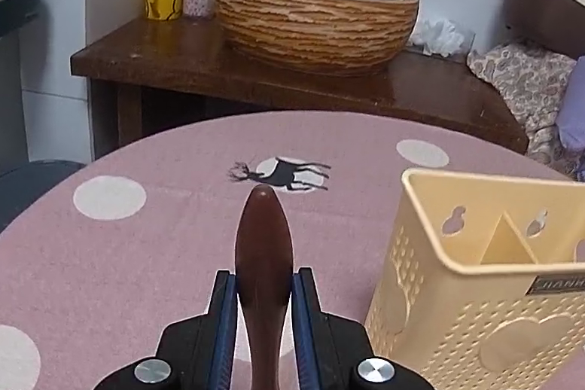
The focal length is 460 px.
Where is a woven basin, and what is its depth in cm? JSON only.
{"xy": [307, 19], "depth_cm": 67.6}
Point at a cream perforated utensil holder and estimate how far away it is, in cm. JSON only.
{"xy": [499, 273], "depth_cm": 16.3}
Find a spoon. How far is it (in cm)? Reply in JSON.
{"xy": [261, 260], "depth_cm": 11.1}
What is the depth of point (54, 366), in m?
0.259
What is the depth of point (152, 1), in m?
0.927
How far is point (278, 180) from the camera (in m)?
0.479
